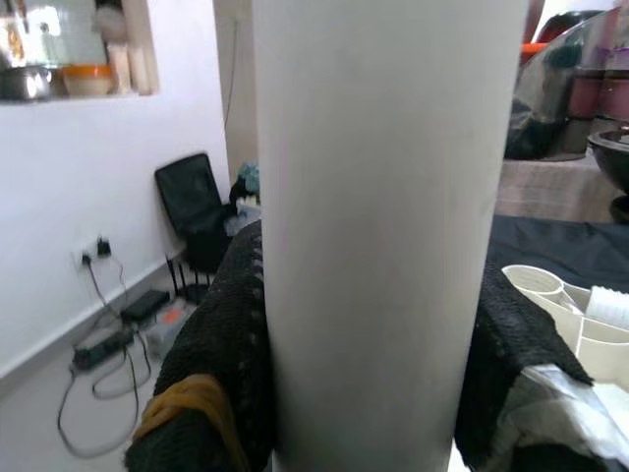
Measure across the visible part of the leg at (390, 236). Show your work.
True size ~ 3.3 cm
Edge pixels: (263, 236), (488, 236)
Apparent size = 488 - 263 = 225 px
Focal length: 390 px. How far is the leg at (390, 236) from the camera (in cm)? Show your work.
Depth = focal length * true size / apparent size = 390 * 3.3 / 225 = 5.7 cm
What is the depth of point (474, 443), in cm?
6.4
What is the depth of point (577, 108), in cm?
94.7
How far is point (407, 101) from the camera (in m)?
0.053
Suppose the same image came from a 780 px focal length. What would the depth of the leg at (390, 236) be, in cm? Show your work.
Depth = focal length * true size / apparent size = 780 * 3.3 / 225 = 11.4 cm
